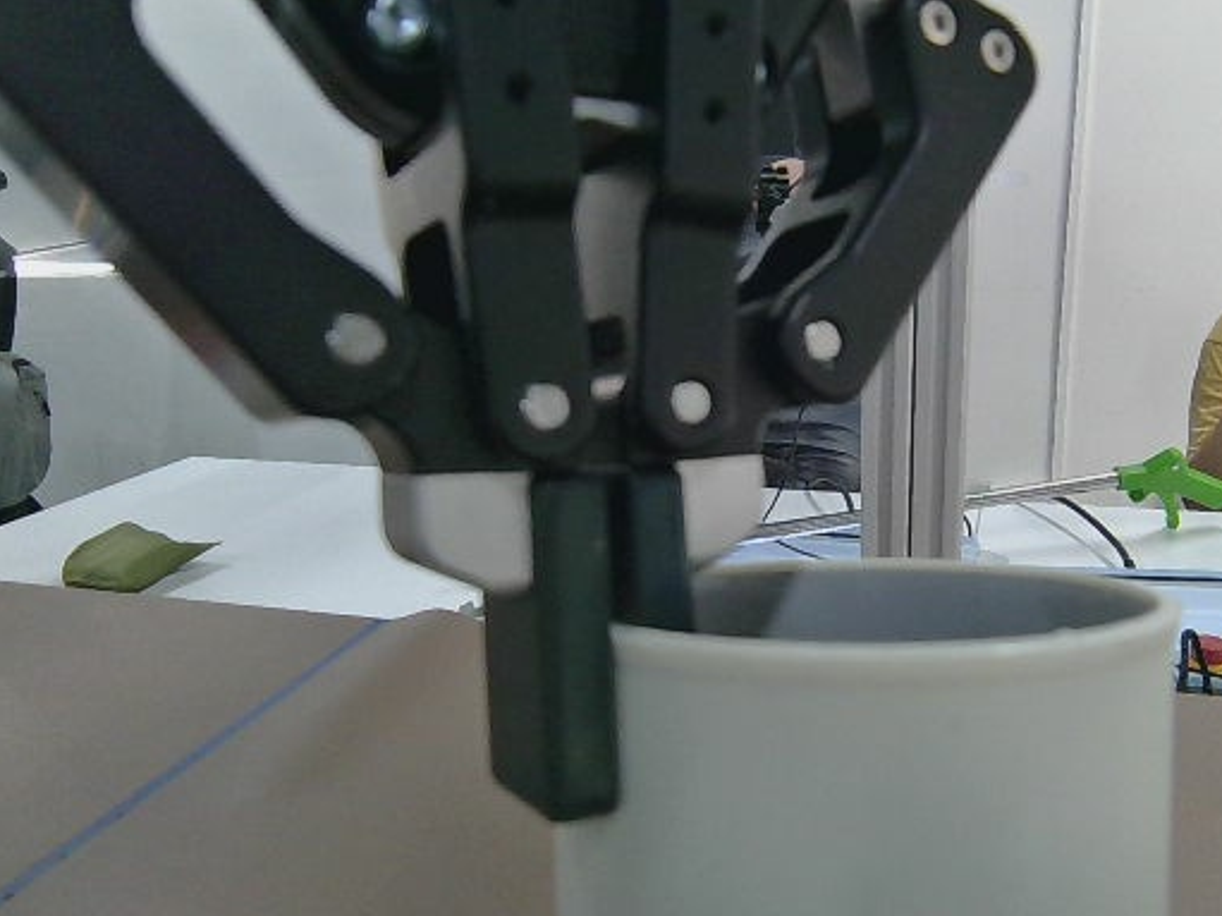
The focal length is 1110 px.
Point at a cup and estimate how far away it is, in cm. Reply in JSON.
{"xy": [881, 852], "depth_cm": 12.2}
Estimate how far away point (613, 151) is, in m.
0.14
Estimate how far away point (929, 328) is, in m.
0.64
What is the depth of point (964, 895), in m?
0.12
